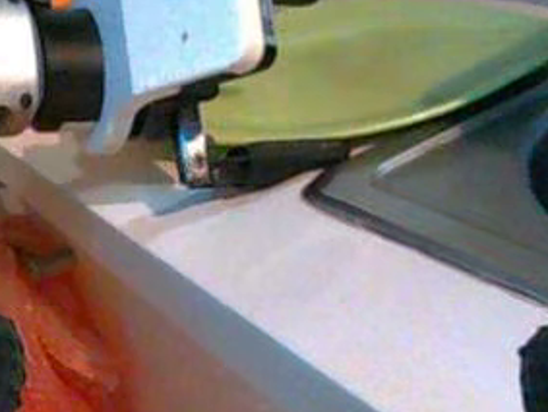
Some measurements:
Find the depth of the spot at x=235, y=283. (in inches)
12

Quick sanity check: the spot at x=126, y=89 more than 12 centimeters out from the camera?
yep

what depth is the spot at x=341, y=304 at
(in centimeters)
27

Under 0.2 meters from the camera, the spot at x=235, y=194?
nope

